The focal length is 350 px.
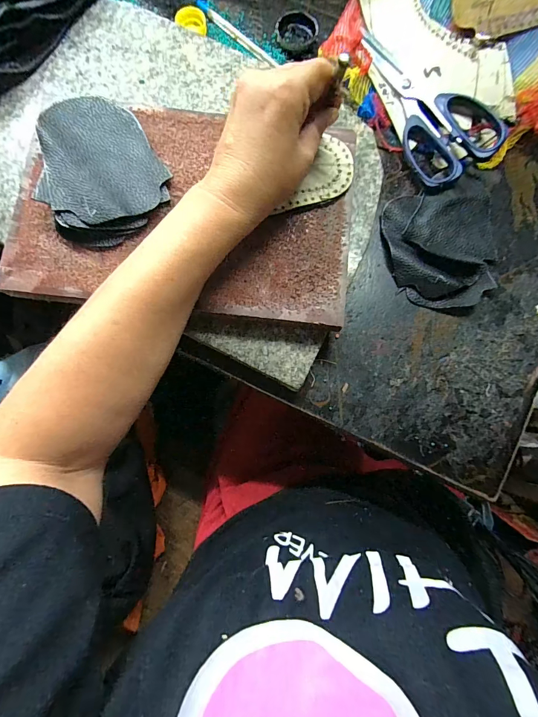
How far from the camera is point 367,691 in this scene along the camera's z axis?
7.05 inches

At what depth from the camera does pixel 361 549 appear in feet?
0.94

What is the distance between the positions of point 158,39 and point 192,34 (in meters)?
0.03

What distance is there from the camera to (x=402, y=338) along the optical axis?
31.9 centimetres

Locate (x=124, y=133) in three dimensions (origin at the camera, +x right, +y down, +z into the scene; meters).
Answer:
(-0.121, -0.188, 0.290)

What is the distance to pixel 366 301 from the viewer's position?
327 mm

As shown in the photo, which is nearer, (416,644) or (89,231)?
(416,644)

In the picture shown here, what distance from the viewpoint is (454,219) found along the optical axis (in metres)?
0.33

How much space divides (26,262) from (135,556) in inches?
14.58

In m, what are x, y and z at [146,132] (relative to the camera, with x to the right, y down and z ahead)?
(-0.106, -0.195, 0.299)

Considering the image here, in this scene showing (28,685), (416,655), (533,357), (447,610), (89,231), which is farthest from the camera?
(533,357)

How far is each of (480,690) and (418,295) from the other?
0.896 feet

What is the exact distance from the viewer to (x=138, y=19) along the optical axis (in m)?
0.34

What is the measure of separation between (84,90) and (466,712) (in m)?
0.53

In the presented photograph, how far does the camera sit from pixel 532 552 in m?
0.71

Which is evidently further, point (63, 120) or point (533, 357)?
point (533, 357)

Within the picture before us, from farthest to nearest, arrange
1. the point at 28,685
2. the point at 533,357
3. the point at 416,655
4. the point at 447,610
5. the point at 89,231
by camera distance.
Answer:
the point at 533,357
the point at 89,231
the point at 447,610
the point at 416,655
the point at 28,685

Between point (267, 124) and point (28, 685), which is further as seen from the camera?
point (267, 124)

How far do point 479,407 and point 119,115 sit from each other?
40.1 centimetres

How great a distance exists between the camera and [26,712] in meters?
0.13

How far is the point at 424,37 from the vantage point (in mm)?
343

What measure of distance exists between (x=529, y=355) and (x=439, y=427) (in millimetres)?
111

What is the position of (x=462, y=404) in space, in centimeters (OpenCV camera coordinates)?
(17.3, 4.2, 31.1)
